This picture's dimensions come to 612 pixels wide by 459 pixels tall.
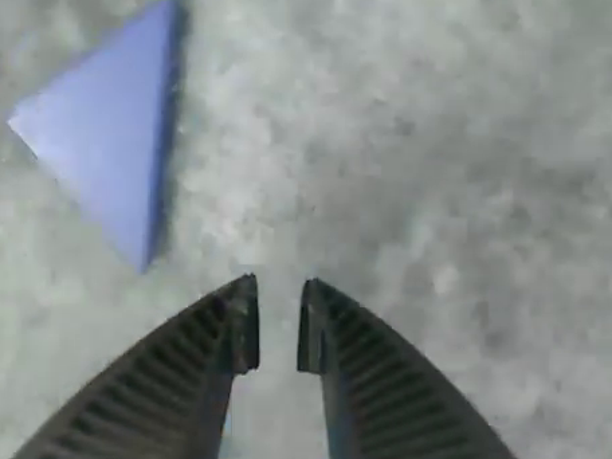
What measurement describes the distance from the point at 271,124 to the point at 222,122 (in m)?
0.012

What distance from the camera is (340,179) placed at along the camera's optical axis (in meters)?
0.152

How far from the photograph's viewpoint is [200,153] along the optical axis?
0.146m

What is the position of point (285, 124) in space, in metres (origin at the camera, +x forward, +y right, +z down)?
(0.146, -0.005, -0.026)

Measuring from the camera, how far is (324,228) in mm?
155

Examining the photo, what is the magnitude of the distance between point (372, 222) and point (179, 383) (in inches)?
2.96

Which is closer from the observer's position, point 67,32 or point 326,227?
point 67,32

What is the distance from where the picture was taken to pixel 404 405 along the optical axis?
0.095m

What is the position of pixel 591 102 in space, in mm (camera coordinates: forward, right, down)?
(153, 71, -32)

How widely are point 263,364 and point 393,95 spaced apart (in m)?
0.077

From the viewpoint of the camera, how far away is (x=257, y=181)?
0.149 metres

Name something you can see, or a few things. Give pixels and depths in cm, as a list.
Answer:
- purple triangle (112, 145): 13.5 cm

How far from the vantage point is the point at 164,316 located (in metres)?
0.156

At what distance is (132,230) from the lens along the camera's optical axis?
0.141m

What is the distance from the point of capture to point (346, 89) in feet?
0.477

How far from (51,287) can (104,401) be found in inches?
2.75
